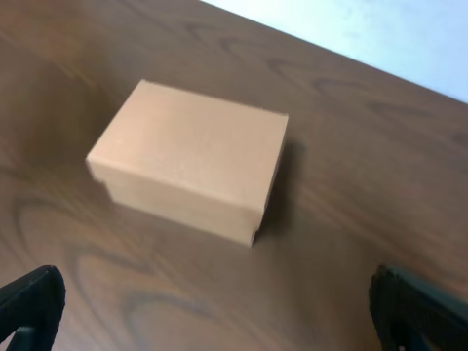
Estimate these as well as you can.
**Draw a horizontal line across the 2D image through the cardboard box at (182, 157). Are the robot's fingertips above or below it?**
below

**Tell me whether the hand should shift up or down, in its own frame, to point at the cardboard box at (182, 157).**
down

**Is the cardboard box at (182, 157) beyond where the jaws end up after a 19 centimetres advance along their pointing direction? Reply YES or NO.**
YES

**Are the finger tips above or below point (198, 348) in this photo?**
above

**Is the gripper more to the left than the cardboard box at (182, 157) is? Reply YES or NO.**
NO

